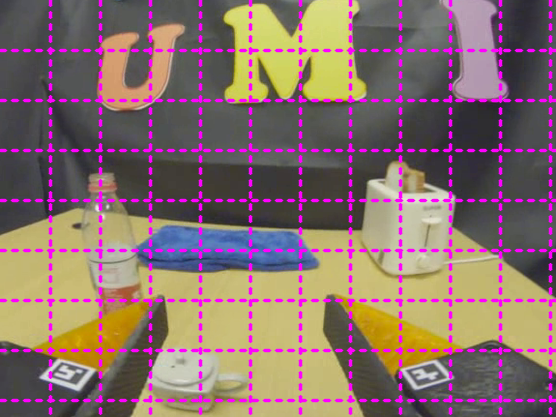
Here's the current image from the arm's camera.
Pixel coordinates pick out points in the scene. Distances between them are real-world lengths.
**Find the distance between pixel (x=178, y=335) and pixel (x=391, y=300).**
approximately 0.313 m

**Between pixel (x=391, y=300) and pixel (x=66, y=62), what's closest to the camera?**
pixel (x=391, y=300)

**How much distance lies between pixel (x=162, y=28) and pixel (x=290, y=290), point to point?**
approximately 0.856 m

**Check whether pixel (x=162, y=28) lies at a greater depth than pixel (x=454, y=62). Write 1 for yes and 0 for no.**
1

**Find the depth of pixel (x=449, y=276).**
approximately 0.519 m

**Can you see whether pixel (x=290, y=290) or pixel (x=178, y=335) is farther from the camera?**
pixel (x=290, y=290)

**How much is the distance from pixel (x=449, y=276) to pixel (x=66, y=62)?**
approximately 1.214 m

